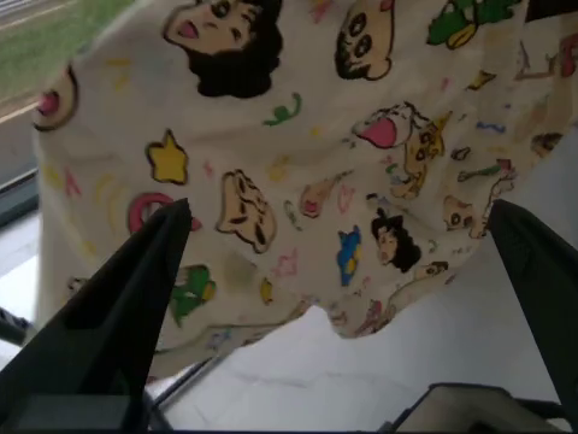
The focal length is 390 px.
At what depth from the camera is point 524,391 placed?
3.483 ft

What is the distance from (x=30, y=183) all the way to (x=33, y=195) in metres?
0.042

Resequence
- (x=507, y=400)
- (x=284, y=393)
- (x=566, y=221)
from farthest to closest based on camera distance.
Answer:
(x=566, y=221)
(x=284, y=393)
(x=507, y=400)

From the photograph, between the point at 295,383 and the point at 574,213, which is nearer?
the point at 295,383

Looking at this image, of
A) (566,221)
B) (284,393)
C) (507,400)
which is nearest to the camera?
(507,400)

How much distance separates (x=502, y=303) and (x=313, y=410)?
672 mm

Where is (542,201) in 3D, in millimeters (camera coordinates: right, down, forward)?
(913, -54, 1382)

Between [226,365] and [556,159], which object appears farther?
[556,159]

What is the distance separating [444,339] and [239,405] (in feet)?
2.025

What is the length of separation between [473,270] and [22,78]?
4.631 ft

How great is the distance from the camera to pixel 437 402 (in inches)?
32.57

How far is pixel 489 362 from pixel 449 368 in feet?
0.396

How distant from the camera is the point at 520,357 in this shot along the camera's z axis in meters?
1.117

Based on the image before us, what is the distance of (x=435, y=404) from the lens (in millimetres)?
824

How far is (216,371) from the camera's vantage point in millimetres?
1063

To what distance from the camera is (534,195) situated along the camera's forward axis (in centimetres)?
139.3

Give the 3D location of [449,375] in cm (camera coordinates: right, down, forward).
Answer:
(45.1, 44.5, 108.6)

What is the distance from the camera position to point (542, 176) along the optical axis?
1.424 meters

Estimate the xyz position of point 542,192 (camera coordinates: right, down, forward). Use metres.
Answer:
(0.927, -0.090, 1.403)

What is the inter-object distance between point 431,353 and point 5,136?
1.359 m

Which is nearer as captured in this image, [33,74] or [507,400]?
[507,400]

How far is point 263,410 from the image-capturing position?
1022mm

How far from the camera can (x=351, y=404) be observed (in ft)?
3.422
